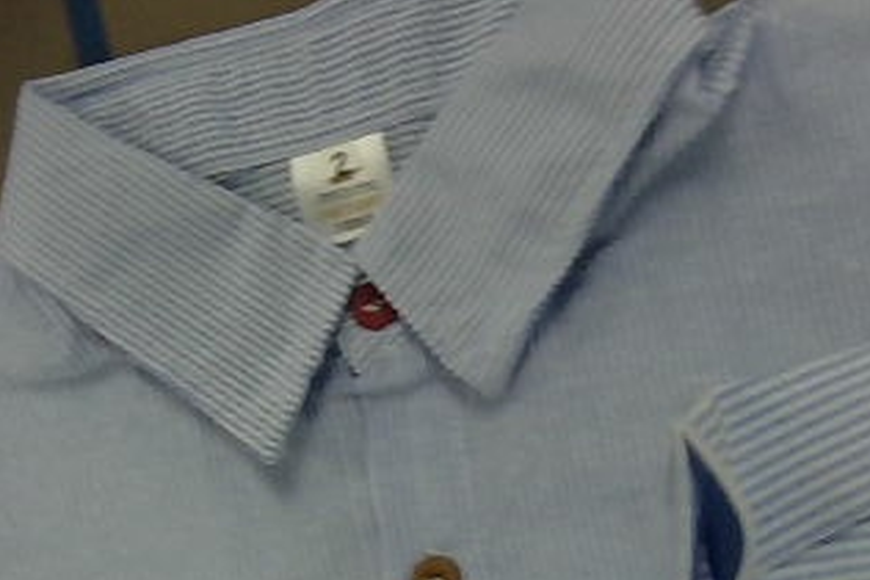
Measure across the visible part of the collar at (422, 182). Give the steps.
Actual size ~ 16.3 cm
Edges: (66, 309), (665, 96)
Apparent size = sqrt((665 - 66)**2 + (309 - 96)**2) = 636 px
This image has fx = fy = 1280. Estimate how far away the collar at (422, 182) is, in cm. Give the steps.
Distance from the camera = focal length * actual size / apparent size = 1280 * 16.3 / 636 = 32.8 cm
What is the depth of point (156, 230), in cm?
33.2
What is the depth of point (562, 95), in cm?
29.6
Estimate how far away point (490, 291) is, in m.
0.307
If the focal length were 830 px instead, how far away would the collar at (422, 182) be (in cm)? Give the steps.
Distance from the camera = focal length * actual size / apparent size = 830 * 16.3 / 636 = 21.3 cm
